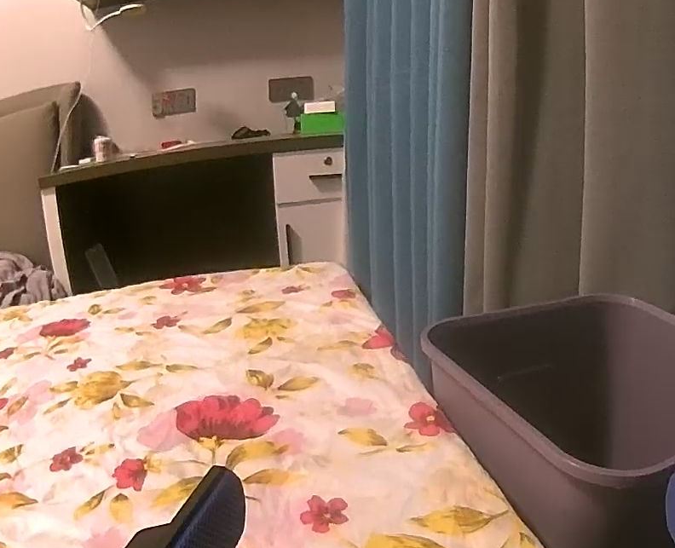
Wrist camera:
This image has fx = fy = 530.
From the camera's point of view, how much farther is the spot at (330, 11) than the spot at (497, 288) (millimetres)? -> Approx. 1347 millimeters
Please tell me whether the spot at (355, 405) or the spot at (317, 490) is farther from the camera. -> The spot at (355, 405)
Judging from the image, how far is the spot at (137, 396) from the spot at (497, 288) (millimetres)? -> Approx. 409 millimeters
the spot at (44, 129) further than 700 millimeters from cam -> Yes
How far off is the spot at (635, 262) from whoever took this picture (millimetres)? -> Approx. 452 millimeters
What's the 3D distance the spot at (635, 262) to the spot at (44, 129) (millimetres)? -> Approx. 1890 millimeters
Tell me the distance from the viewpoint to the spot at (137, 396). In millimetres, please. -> Approx. 435 millimeters
